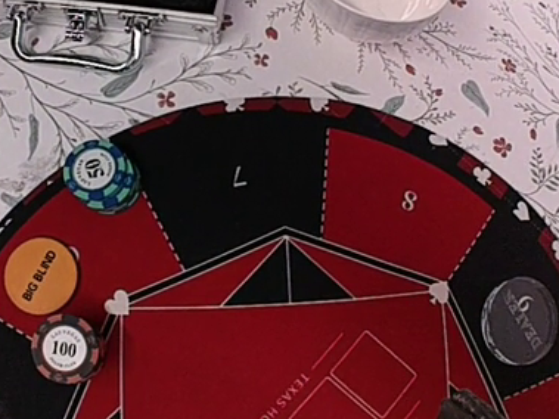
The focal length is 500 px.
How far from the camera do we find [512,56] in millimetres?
390

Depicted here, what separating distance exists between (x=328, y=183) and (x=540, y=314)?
6.96 inches

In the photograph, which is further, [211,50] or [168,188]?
[211,50]

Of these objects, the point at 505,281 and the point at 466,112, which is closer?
the point at 505,281

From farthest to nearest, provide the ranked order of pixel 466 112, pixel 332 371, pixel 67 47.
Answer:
pixel 466 112 > pixel 67 47 > pixel 332 371

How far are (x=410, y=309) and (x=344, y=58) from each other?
0.613ft

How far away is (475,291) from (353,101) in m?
0.158

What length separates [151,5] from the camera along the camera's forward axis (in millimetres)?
320

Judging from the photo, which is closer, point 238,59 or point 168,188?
point 168,188

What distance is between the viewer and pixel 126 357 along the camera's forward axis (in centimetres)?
27.9

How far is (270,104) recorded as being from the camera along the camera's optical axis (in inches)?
13.47

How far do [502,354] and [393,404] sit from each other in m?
0.082

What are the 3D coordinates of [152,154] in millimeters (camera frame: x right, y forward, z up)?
(-83, 319, 36)

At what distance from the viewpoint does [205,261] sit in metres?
0.303

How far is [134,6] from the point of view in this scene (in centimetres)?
31.9

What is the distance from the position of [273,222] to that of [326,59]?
133 millimetres

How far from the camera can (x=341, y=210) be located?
1.066 feet

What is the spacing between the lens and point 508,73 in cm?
38.4

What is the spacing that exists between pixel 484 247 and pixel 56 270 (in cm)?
28.2

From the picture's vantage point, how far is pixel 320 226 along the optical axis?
32.0 centimetres

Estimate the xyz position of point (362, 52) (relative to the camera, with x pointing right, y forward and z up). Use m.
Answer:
(0.065, 0.368, 0.118)

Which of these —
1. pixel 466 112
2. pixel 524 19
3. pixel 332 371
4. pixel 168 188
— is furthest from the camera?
pixel 524 19

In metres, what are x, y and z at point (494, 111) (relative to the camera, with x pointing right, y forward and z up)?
(0.172, 0.369, 0.074)
